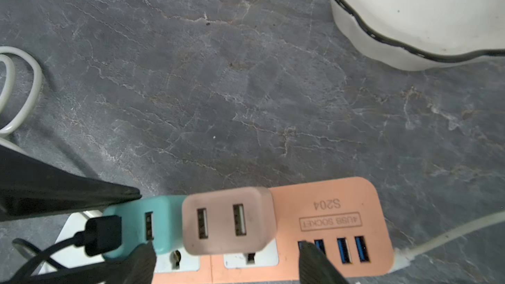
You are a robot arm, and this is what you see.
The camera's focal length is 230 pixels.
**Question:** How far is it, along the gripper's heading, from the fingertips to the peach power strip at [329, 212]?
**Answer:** Around 40 mm to go.

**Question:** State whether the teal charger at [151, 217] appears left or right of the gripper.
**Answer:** That's left.

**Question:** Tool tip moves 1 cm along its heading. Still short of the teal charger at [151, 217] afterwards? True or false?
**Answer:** True.

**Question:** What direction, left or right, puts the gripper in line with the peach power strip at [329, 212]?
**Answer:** Right, that's it.

